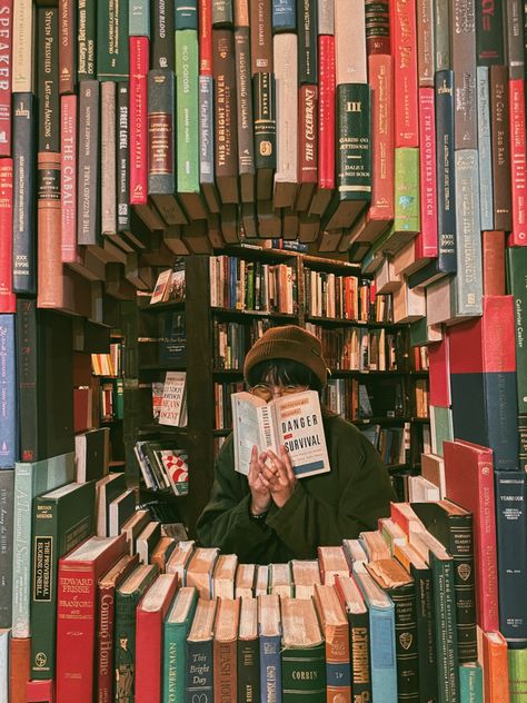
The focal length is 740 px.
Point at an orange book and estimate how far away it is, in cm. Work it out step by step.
Position in the image: (495, 666)
Edges: (490, 632), (498, 702)
Apparent span = sqrt((498 - 490)**2 + (702 - 632)**2) = 70 px
Physical span ~ 8.3 cm
Distance from the camera = focal length * physical span / apparent span = 740 * 8.3 / 70 = 87.7 cm
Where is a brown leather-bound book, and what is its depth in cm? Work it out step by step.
Position in the image: (226, 114)
Edges: (221, 29), (228, 200)
Apparent span = sqrt((228 - 221)**2 + (200 - 29)**2) = 171 px
Physical span ~ 22.3 cm
Distance from the camera = focal length * physical span / apparent span = 740 * 22.3 / 171 = 96.5 cm
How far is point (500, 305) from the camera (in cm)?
92.1
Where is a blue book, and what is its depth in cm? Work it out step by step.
Position in the image: (23, 192)
Edges: (23, 92), (23, 293)
Apparent span = 293 - 92 = 201 px
Physical span ~ 26.2 cm
Distance from the camera = focal length * physical span / apparent span = 740 * 26.2 / 201 = 96.5 cm
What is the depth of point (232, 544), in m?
1.345
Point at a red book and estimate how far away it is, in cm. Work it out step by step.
Position in the image: (483, 508)
Edges: (460, 439), (494, 629)
Apparent span = sqrt((494 - 460)**2 + (629 - 439)**2) = 193 px
Physical span ~ 23.4 cm
Distance from the camera = focal length * physical span / apparent span = 740 * 23.4 / 193 = 89.7 cm
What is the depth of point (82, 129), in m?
0.969
